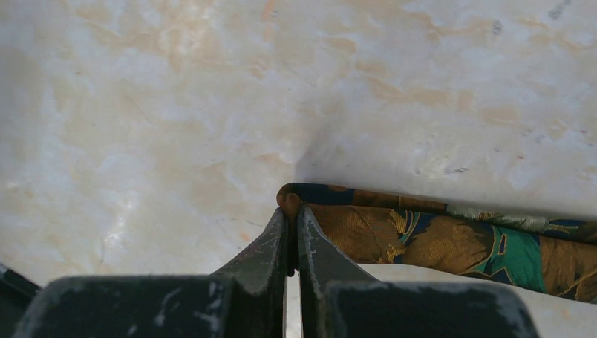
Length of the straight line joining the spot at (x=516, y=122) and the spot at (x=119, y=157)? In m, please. 0.215
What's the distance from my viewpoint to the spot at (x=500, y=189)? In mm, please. 164
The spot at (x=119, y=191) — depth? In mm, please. 198
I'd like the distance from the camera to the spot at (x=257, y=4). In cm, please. 15.3
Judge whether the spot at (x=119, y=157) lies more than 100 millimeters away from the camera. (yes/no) yes
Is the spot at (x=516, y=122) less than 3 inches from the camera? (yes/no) no
